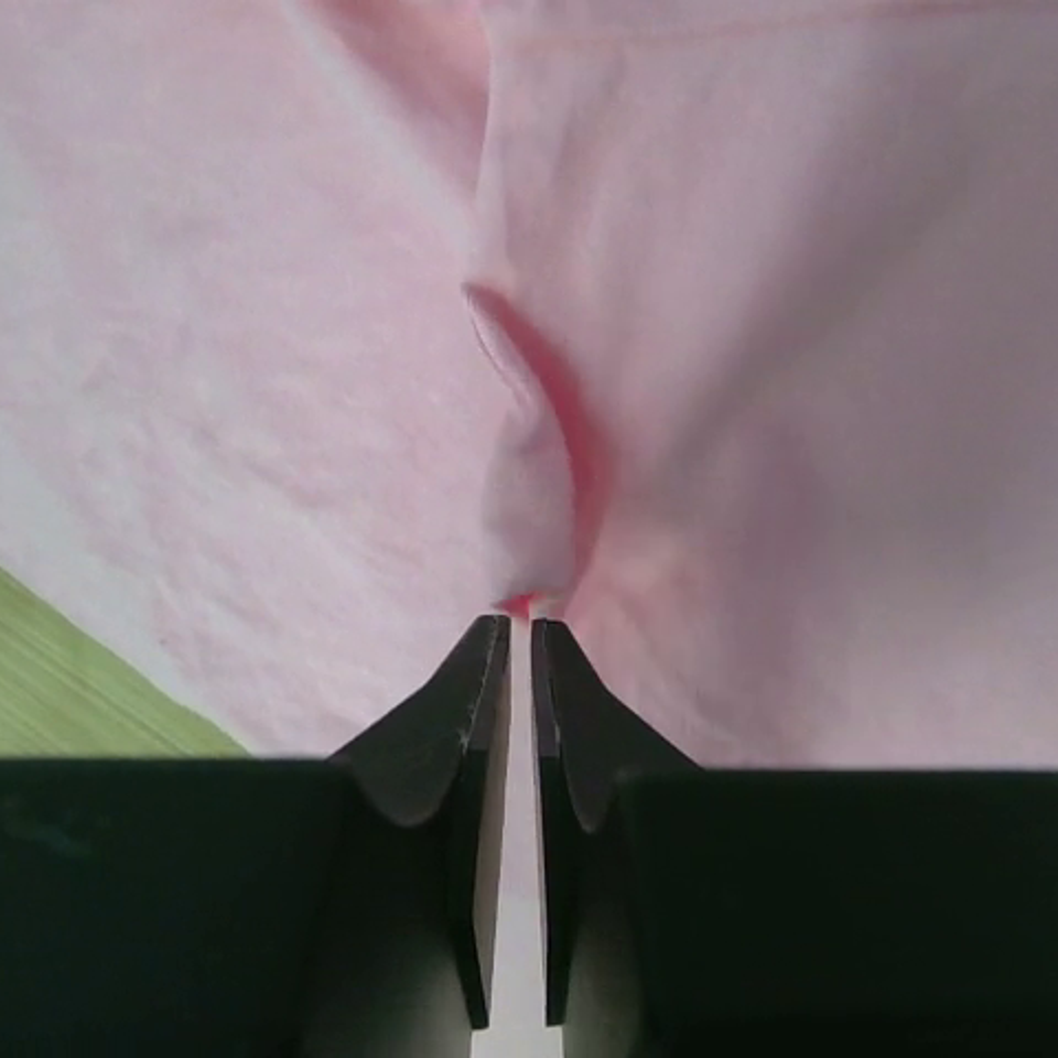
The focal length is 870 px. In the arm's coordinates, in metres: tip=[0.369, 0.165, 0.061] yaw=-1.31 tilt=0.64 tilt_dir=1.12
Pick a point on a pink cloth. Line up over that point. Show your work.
Pink cloth: at (781, 340)
Where the gripper would land: (623, 528)
Offset right in the image ≈ 0.029 m
Offset up in the image ≈ 0.045 m
Image right, in the arm's axes = (cos(yaw), sin(yaw)) = (cos(-1.31), sin(-1.31)) = (0.258, -0.966)
Image up, in the arm's axes = (-sin(yaw), cos(yaw)) = (0.966, 0.258)
Move = offset right * image right + offset up * image up = 0.029 * (0.258, -0.966) + 0.045 * (0.966, 0.258) = (0.051, -0.016) m
Goal = tip + move = (0.369, 0.165) + (0.051, -0.016) = (0.420, 0.149) m
Distance to move = sqrt(0.051^2 + (-0.016)^2) = 0.053 m
Lined up already (within 0.02 m)? 0.053 >= 0.02, so no
